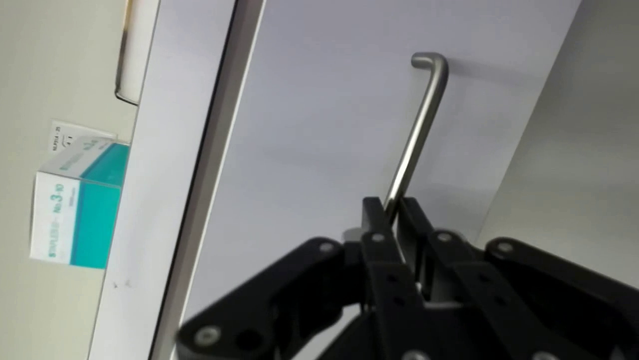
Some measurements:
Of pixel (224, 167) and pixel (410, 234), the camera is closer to pixel (410, 234).
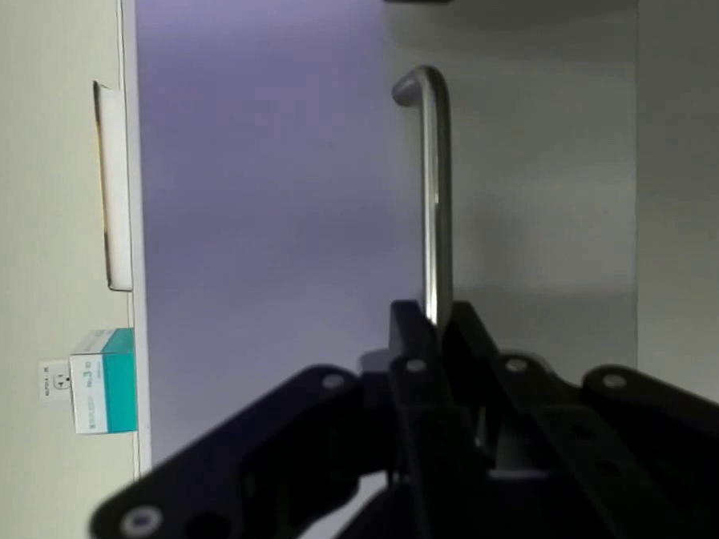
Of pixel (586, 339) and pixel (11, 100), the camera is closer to pixel (586, 339).
